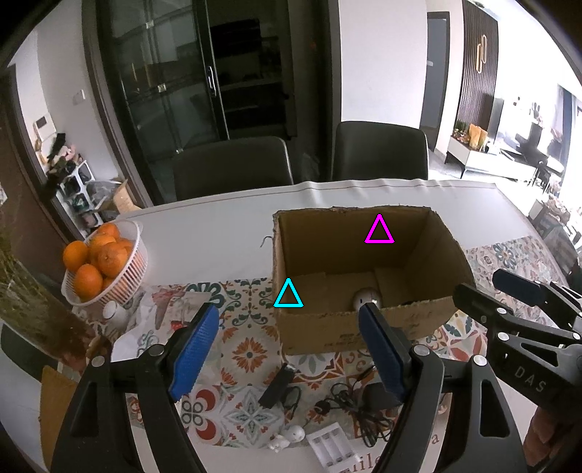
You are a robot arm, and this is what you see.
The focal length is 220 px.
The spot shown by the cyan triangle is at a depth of 0.37 metres.
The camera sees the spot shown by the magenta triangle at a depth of 0.31 metres.
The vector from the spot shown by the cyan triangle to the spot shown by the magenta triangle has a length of 0.18 metres.
